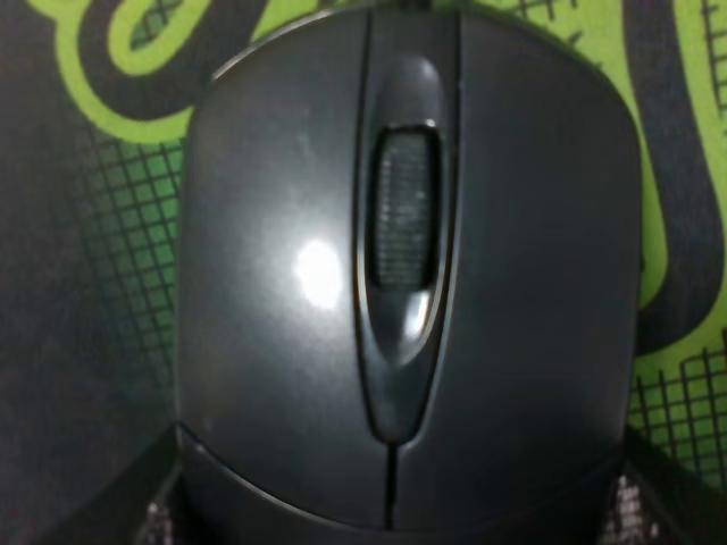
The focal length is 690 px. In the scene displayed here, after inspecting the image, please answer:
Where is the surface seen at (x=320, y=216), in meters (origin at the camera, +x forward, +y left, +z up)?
(0.078, 0.005, 0.006)

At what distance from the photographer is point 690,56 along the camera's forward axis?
9.8 centimetres

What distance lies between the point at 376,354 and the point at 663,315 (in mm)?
52

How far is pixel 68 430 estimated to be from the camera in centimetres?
12.2

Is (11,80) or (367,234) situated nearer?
(367,234)

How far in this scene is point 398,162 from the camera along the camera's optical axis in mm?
79

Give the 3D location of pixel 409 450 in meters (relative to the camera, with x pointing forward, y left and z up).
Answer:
(0.078, -0.005, -0.020)

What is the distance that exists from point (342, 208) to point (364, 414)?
24 millimetres

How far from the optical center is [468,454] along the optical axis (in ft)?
0.260

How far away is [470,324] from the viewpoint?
3.06 inches

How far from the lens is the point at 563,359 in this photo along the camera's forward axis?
81mm

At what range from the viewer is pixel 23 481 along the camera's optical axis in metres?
0.126

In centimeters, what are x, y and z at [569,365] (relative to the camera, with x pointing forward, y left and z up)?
(8.2, -2.4, -1.1)

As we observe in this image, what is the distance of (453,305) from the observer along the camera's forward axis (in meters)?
0.078

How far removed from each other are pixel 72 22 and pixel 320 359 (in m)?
0.067

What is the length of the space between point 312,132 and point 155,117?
1.54 inches

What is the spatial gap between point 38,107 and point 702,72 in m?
0.099

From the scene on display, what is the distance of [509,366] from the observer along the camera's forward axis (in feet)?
0.259

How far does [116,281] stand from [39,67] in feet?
0.115

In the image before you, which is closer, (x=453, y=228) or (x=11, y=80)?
(x=453, y=228)
